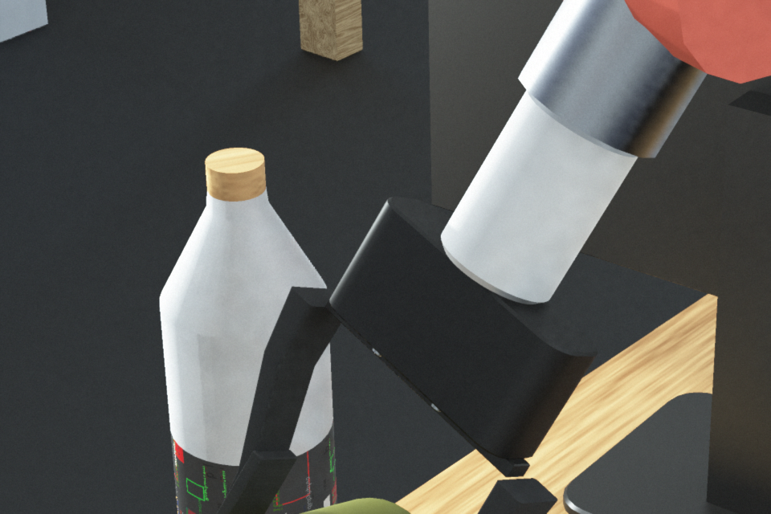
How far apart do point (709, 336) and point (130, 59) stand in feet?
9.55

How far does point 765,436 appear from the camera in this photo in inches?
50.07

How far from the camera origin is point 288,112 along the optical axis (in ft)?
13.27

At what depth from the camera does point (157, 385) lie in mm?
3170

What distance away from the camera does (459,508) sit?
1.34m

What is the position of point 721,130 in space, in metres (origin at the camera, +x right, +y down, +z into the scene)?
(0.196, -0.074, 1.238)

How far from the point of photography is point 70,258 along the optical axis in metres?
3.54

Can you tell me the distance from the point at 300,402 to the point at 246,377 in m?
0.25

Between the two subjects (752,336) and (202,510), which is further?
(752,336)

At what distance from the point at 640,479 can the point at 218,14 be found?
10.720 ft

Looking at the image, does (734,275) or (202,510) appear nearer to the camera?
(202,510)

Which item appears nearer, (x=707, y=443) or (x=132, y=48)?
(x=707, y=443)

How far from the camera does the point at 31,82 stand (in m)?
4.20

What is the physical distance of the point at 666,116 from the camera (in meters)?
0.73

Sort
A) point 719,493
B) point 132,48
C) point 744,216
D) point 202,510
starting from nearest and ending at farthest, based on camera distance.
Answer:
point 202,510
point 744,216
point 719,493
point 132,48

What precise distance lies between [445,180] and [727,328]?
23.0 cm

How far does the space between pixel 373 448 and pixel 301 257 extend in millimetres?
1926

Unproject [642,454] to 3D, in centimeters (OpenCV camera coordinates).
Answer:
(16.6, 12.7, 137.1)

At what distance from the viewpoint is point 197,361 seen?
1.09 meters

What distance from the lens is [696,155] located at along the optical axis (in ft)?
4.12

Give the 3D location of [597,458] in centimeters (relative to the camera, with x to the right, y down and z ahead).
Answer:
(13.7, 13.1, 137.1)

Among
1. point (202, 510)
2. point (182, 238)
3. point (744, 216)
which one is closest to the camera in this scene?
point (202, 510)

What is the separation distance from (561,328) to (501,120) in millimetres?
593
